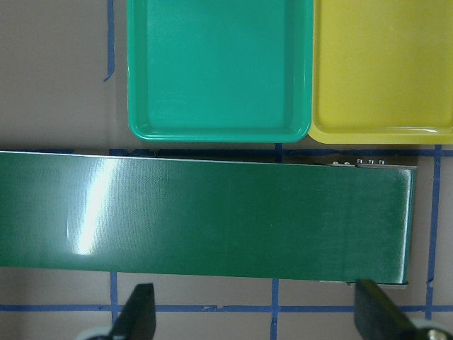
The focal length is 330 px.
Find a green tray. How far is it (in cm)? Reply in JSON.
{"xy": [221, 67], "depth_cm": 46.9}
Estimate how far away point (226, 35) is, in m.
0.47
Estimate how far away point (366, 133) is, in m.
0.45
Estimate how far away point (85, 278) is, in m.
0.50
